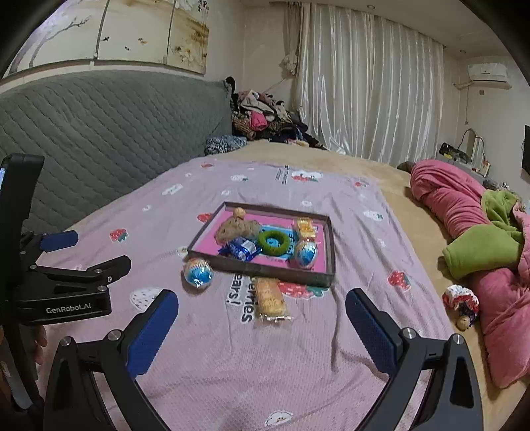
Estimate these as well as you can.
(1) open gripper how much for the blue snack packet? No need to be exact. Write numbers in words.
Solution: seven centimetres
(2) How far back from the lens is the blue snack packet? No need to be exact. Write numbers in words.
Solution: forty-two centimetres
(3) How far off is the blue snack packet near column 241, row 249 from the grey quilted headboard near column 107, row 130? No need to be exact. Write numbers in words.
Solution: seventy-four centimetres
